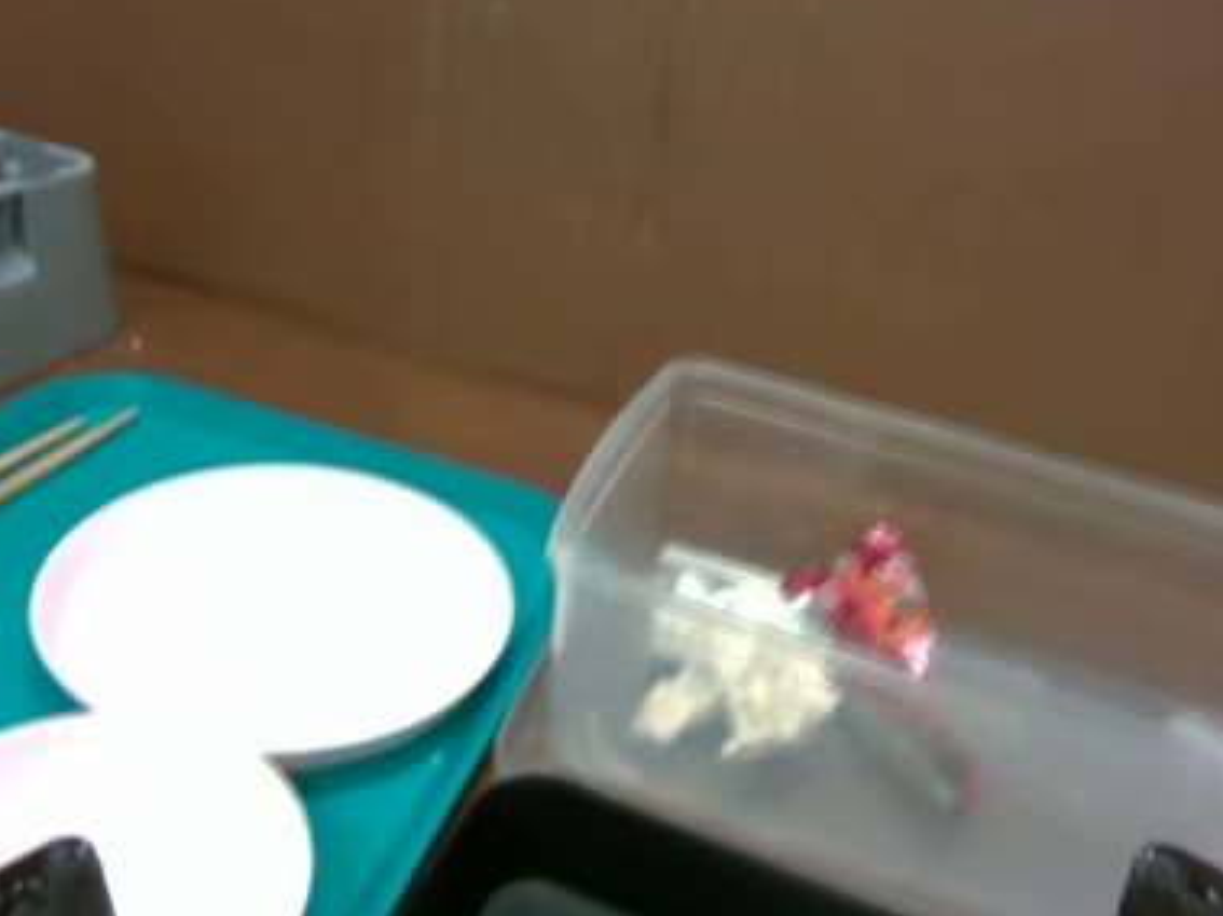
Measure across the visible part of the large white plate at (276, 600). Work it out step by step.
Actual size ≈ 18.2 cm
Opposite edges: (55, 547), (493, 662)
Size in the image = √((493 − 55)² + (662 − 547)²) = 453 px
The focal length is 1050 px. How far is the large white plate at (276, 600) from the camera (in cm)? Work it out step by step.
Distance from the camera = focal length × actual size / size in the image = 1050 × 18.2 / 453 = 42.2 cm
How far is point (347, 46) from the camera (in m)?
0.613
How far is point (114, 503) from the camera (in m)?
0.449
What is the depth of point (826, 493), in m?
0.486
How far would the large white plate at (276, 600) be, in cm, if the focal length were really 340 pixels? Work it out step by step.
Distance from the camera = focal length × actual size / size in the image = 340 × 18.2 / 453 = 13.7 cm
